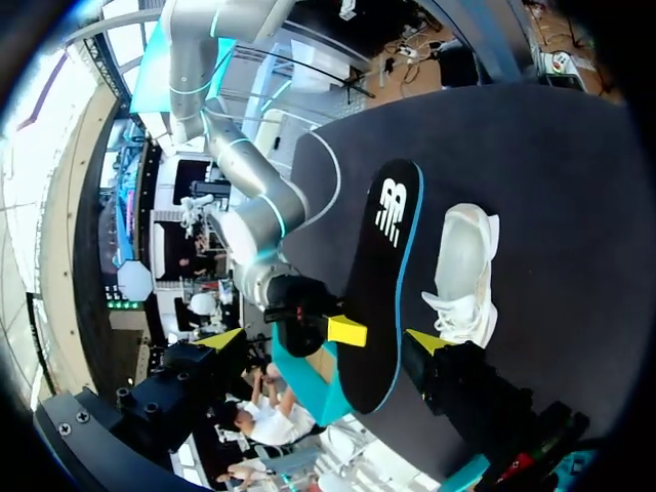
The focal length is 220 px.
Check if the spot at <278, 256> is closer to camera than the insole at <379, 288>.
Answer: No
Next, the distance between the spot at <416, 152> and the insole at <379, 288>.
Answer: 39.5 cm
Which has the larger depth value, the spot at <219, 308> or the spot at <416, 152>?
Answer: The spot at <219, 308>
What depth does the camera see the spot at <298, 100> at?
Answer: 241.3 cm
